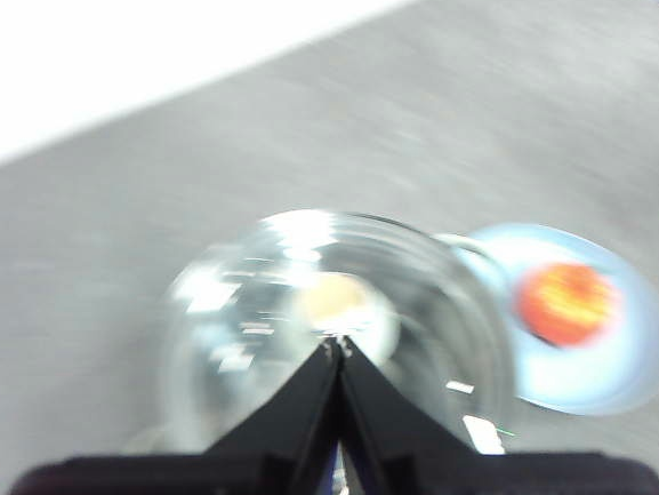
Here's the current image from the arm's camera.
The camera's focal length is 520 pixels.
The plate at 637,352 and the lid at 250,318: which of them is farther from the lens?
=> The plate.
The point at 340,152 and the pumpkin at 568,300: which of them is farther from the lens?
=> The point at 340,152.
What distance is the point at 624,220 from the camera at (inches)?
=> 23.1 in.
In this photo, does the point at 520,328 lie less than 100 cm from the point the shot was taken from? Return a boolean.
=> True
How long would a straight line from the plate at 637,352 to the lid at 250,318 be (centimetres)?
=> 36.0 cm.
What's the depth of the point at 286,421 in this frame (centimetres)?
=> 8.8 cm.
